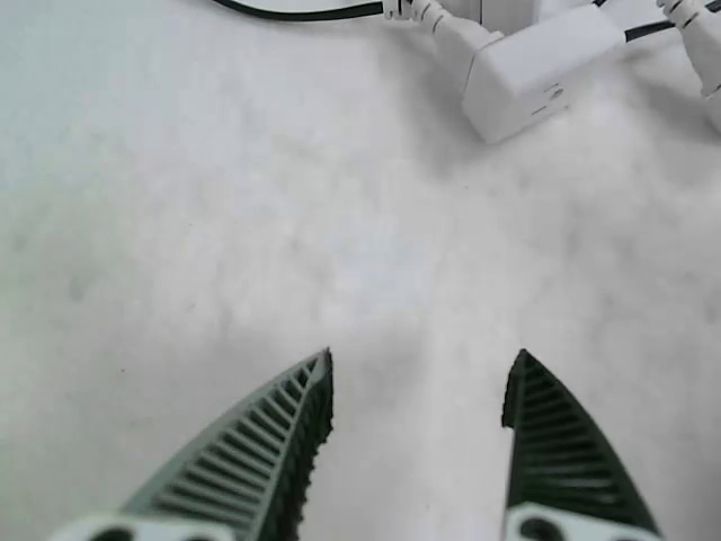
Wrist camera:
- what is distance of the surface at x=639, y=418 to the camera
Reply in plain English.
- From the viewpoint of this photo, the surface at x=639, y=418 is 0.148 m away.
- Relative to the camera, is the white rectangular plastic outlet block at x=530, y=70 nearer than the white moulded plug at x=445, y=34? Return a boolean.
- true
- Give an estimate of the distance between the surface at x=76, y=141 and the white rectangular plastic outlet block at x=530, y=70. Reply in plain English.
- Measured in 3D, the distance from the surface at x=76, y=141 to the white rectangular plastic outlet block at x=530, y=70 is 0.169 m.
- How much more remote from the camera is the surface at x=76, y=141 than the surface at x=595, y=238? Reply in plain English.
- Relative to the surface at x=595, y=238, the surface at x=76, y=141 is further back by 0.031 m.
